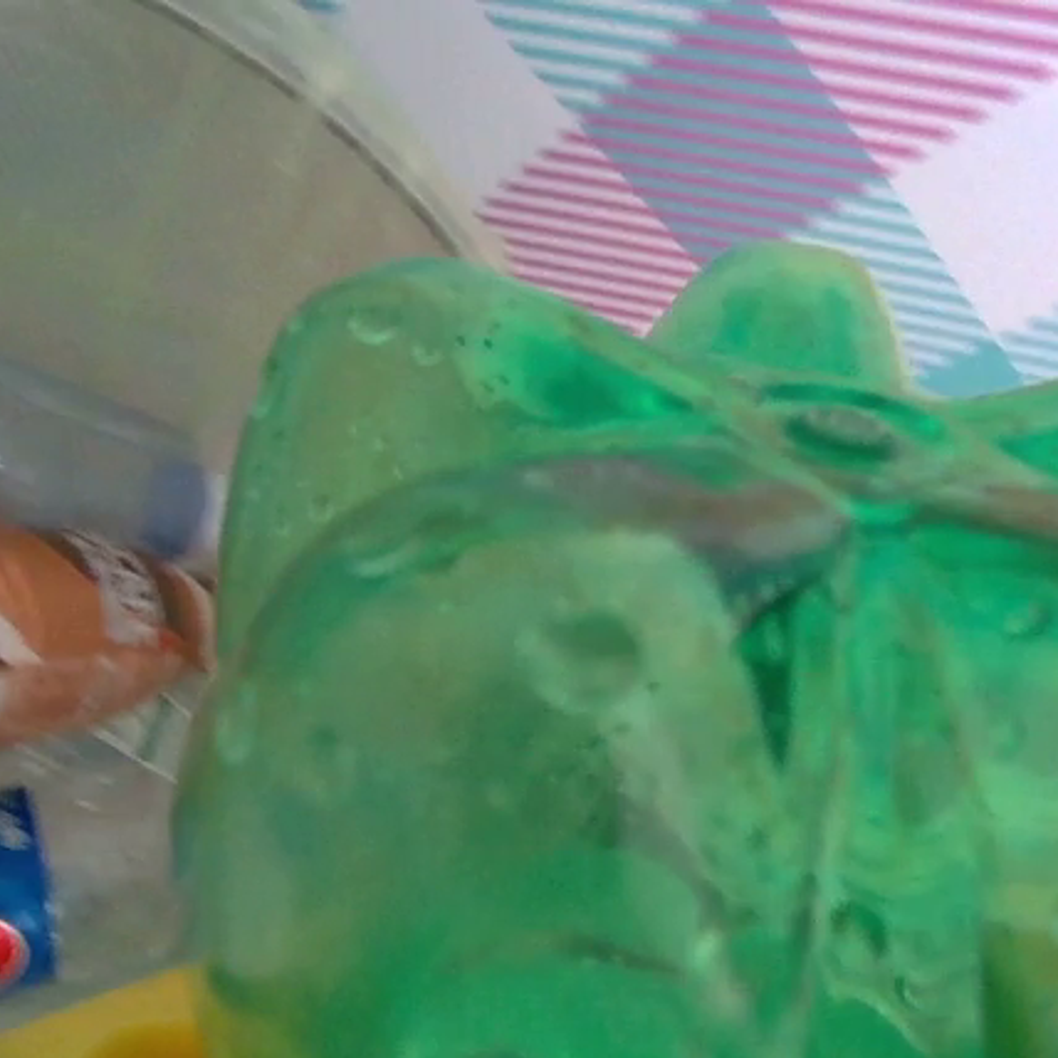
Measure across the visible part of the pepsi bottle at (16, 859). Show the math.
Physical size ~ 5.4 cm
Endpoints: (2, 788), (42, 980)
Size in the image = sqrt((42 - 2)**2 + (980 - 788)**2) = 196 px
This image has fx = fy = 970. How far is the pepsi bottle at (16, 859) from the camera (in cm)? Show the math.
Distance from the camera = focal length * physical size / size in the image = 970 * 5.4 / 196 = 26.7 cm
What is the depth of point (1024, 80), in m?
0.334
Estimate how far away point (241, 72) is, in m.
0.240
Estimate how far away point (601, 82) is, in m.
0.370
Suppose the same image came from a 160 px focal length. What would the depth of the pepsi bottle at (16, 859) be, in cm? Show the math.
Distance from the camera = focal length * physical size / size in the image = 160 * 5.4 / 196 = 4.4 cm
